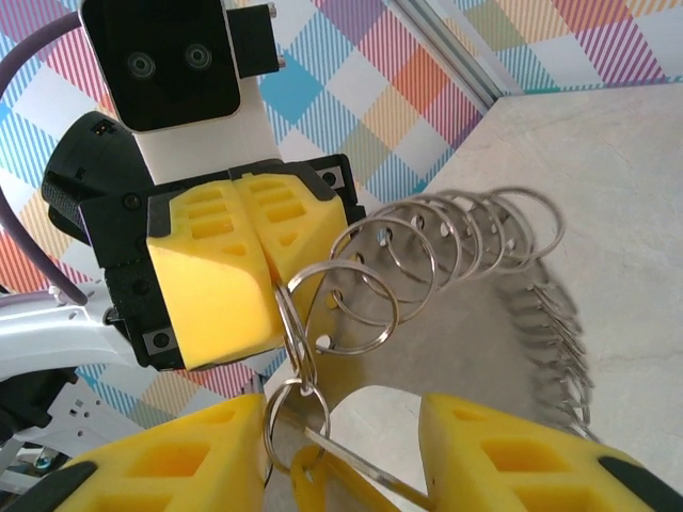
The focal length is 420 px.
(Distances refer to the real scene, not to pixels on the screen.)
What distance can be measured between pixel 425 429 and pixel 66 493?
6.4 cm

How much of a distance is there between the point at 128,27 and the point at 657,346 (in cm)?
39.7

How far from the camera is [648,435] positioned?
295mm

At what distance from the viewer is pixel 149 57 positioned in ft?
0.437

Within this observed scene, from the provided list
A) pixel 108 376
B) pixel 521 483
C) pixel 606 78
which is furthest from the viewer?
pixel 108 376

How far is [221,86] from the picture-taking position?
0.144 metres

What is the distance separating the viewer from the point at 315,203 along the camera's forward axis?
11.4 centimetres

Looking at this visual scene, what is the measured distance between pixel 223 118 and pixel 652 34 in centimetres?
53.5

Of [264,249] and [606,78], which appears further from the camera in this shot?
[606,78]

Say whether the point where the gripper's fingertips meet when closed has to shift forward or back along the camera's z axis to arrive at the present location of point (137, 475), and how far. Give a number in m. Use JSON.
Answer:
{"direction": "back", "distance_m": 0.029}

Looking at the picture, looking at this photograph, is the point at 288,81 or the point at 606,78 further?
the point at 288,81

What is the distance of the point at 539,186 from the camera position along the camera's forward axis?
1.765 ft

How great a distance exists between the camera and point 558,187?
1.671 feet

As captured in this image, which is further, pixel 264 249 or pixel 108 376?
pixel 108 376

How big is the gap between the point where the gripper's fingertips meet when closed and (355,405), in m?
0.499

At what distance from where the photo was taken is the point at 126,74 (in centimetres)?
13.3

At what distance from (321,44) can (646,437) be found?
696 millimetres

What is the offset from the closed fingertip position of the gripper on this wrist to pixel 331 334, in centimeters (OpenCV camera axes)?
(-0.3, -1.6, 0.9)

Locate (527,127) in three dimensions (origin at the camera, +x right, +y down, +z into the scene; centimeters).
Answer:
(29.1, -19.8, 63.4)

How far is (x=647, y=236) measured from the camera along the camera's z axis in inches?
15.13

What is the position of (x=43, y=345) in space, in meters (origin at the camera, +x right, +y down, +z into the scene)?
(-0.214, 0.064, 0.303)

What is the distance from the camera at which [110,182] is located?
0.206m

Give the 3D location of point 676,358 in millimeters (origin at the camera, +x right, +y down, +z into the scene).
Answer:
(253, 76, 310)

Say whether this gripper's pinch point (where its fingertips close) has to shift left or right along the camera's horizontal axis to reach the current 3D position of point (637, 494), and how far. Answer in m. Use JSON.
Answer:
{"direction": "right", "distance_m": 0.038}

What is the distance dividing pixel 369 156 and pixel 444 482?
762 millimetres

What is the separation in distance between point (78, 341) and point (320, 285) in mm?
274

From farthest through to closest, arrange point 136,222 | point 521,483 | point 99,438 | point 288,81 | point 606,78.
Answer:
point 288,81, point 606,78, point 99,438, point 136,222, point 521,483
